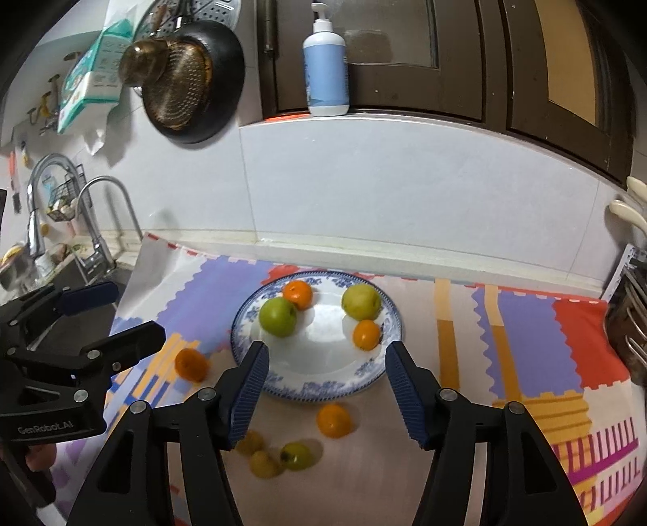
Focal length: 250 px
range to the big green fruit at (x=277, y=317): 28.2 cm
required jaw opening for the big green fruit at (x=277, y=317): 4.6 cm
